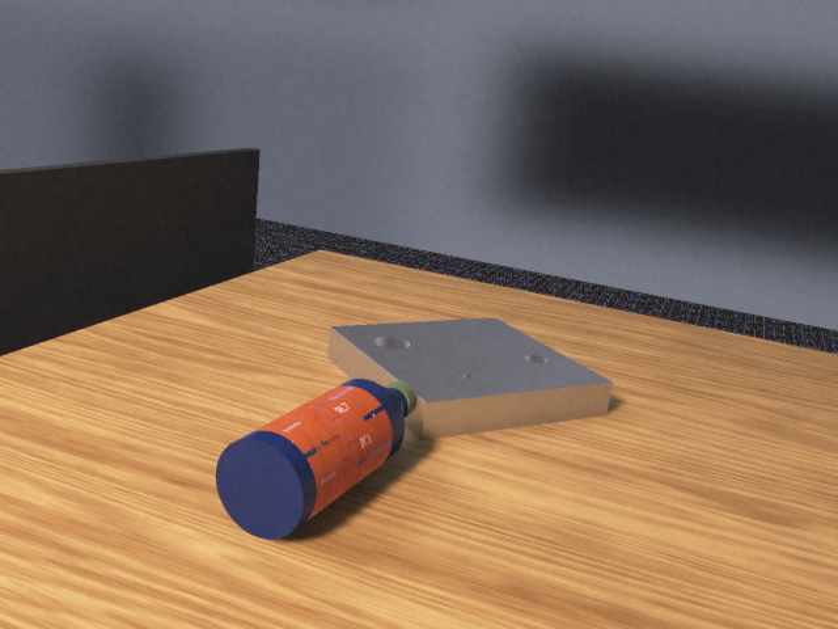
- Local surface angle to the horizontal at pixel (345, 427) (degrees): 40
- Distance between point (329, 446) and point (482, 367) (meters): 0.274
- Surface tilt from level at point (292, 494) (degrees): 90
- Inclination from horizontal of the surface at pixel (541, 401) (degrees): 90
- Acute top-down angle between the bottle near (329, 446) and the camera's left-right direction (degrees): 64
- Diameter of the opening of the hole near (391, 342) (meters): 0.036
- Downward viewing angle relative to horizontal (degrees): 16
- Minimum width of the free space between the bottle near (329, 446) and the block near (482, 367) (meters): 0.007
